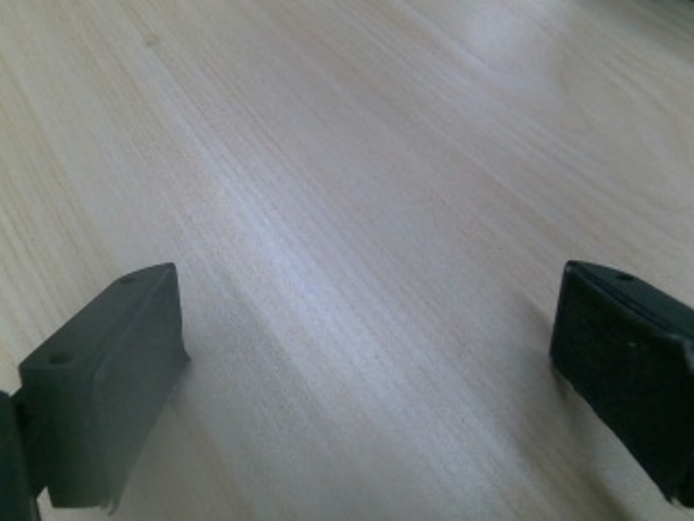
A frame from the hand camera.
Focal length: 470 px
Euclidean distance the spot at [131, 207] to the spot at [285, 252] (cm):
4
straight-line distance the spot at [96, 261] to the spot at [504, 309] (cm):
10
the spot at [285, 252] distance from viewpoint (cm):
11
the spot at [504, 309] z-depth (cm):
11
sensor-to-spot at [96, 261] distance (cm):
11
